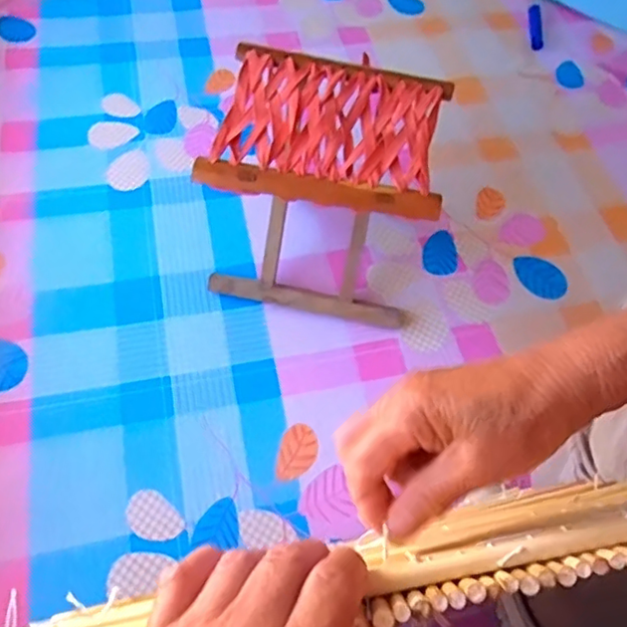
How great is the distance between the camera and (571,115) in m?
1.074

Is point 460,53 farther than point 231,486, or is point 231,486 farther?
point 460,53

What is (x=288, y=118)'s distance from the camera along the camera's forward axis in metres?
0.713

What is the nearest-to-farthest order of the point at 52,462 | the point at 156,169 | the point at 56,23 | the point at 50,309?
1. the point at 52,462
2. the point at 50,309
3. the point at 156,169
4. the point at 56,23

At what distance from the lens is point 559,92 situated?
1.100m

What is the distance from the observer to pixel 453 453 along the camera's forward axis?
10.51 inches

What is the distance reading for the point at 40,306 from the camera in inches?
32.89

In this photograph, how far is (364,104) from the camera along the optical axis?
0.736 meters

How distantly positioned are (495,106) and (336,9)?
0.369 meters

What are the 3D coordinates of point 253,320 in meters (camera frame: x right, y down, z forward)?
(-0.085, 0.011, 0.849)

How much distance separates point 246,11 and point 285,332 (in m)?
0.700

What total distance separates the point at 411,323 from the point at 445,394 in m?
0.591

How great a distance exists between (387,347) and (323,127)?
12.28 inches

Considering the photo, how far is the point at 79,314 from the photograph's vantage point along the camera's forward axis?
0.835m

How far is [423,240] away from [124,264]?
45.3 centimetres

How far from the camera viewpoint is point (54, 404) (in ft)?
2.518

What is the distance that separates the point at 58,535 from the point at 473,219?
0.728 meters

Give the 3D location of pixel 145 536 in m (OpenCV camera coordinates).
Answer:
(-0.195, 0.260, 0.702)

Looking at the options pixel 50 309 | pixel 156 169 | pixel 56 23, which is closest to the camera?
pixel 50 309

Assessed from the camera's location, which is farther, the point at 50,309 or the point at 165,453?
the point at 50,309

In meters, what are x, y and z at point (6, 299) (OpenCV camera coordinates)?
(-0.427, -0.020, 0.839)

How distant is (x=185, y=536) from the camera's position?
708 millimetres

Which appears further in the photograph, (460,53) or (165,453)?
(460,53)
